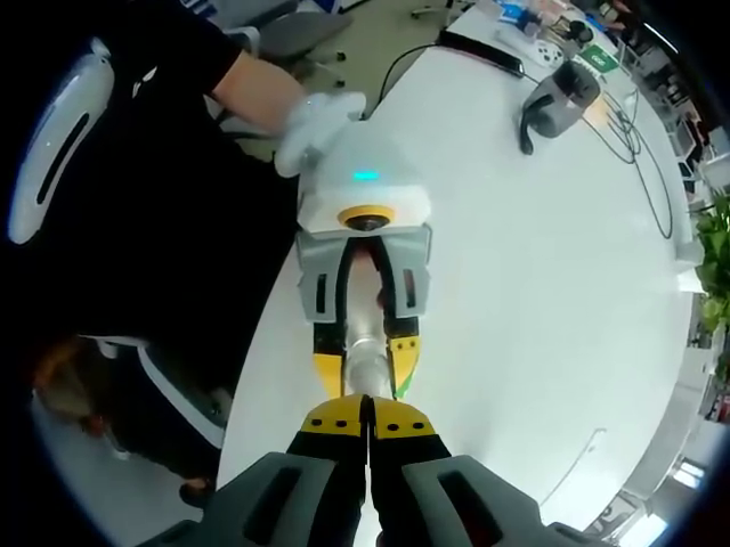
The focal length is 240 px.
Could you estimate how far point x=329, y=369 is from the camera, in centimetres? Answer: 15.8
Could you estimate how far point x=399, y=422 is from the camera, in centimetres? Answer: 8.3
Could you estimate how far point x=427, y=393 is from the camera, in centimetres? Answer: 22.9
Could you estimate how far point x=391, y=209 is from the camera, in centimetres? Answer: 10.7
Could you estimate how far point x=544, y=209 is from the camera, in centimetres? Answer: 24.2
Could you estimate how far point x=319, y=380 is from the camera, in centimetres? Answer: 22.6
